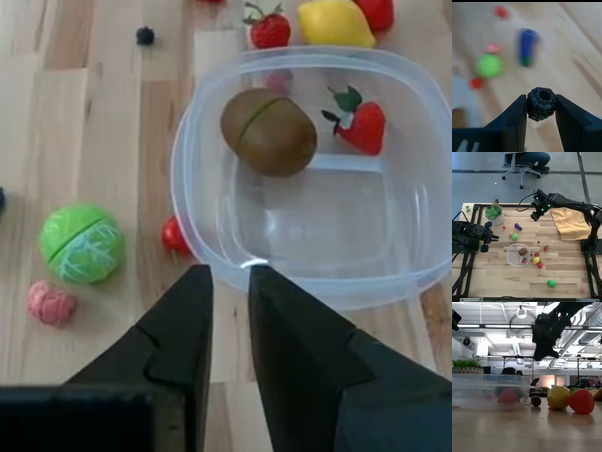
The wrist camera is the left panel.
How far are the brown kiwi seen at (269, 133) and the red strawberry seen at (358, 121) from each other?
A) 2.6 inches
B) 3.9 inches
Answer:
A
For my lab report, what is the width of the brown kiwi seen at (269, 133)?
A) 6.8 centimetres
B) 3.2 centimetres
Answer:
A
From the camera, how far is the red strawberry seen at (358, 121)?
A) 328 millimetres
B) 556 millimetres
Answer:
A
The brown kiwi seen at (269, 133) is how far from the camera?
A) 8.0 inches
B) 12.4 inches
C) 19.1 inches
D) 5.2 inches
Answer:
B
